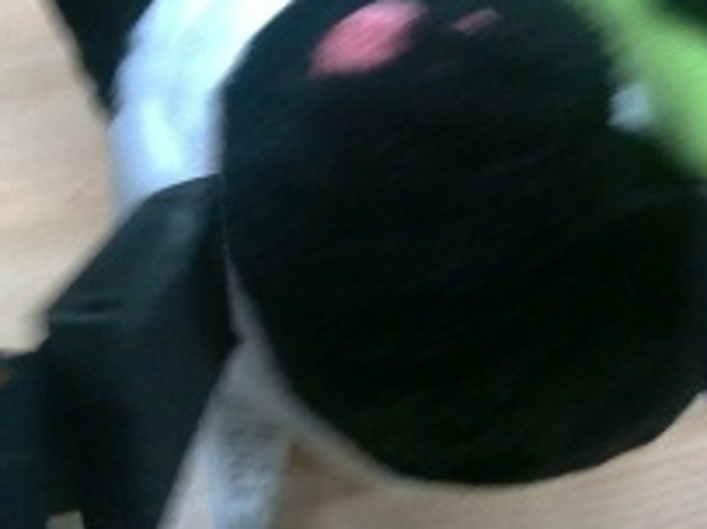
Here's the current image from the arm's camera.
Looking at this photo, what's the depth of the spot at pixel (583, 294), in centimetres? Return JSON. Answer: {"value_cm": 10.4}
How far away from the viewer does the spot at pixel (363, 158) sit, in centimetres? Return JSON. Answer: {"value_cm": 9.4}
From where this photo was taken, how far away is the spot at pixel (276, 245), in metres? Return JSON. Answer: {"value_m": 0.094}
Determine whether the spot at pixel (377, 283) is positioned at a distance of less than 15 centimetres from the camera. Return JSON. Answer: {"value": true}
